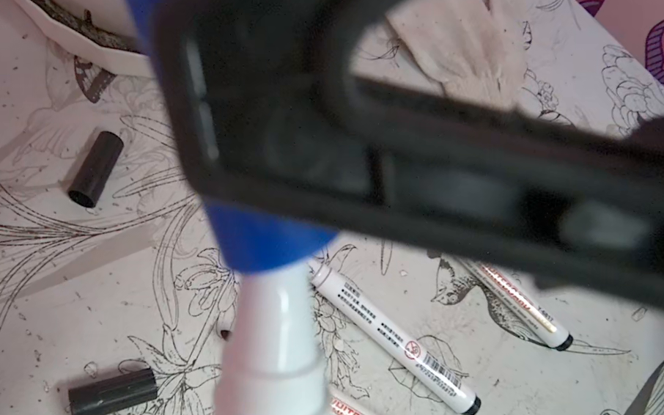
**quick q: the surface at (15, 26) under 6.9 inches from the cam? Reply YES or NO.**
NO

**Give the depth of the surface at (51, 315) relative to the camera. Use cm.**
19.6 centimeters

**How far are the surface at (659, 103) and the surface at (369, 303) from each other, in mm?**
374 millimeters

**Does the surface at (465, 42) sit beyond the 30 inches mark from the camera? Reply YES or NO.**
NO

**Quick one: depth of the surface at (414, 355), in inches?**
10.1 inches

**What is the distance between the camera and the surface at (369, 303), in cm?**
25.7 centimeters

